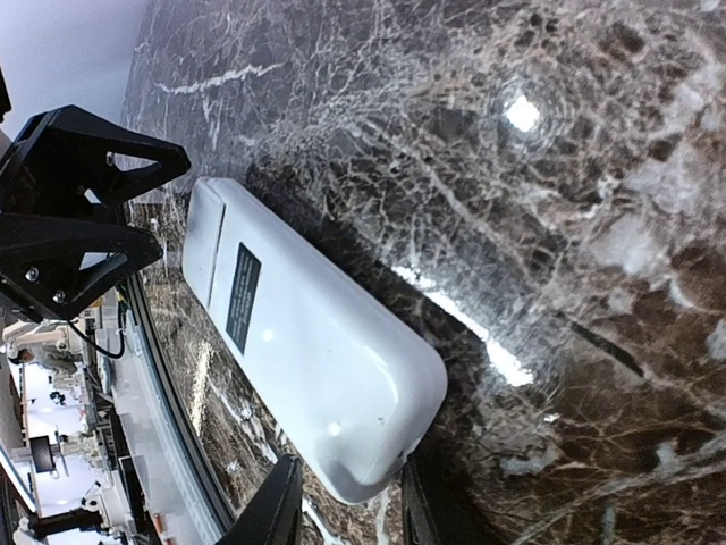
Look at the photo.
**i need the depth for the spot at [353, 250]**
Approximately 11.2 centimetres.

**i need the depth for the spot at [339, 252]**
Approximately 11.7 centimetres.

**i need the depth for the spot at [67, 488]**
Approximately 222.3 centimetres.

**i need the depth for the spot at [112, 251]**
Approximately 13.7 centimetres.

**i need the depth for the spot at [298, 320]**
Approximately 10.3 centimetres.

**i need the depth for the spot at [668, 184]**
Approximately 5.0 centimetres.

